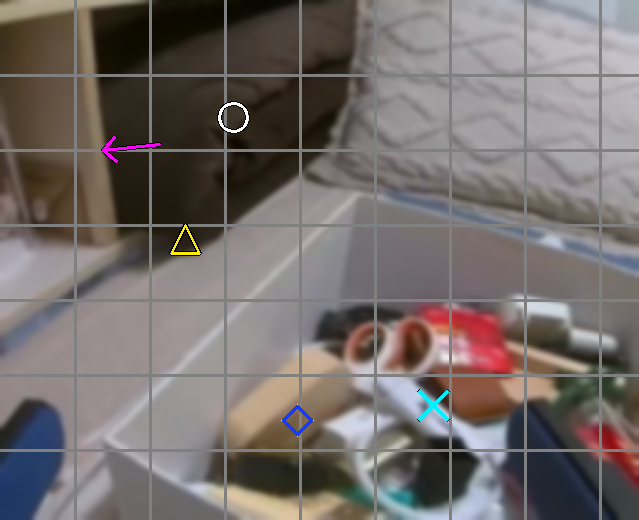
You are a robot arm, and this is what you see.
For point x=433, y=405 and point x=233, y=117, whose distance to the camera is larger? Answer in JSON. {"value": "point x=233, y=117"}
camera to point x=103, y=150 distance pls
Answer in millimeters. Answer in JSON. {"value_mm": 479}
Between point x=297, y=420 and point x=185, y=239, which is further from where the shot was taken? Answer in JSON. {"value": "point x=185, y=239"}
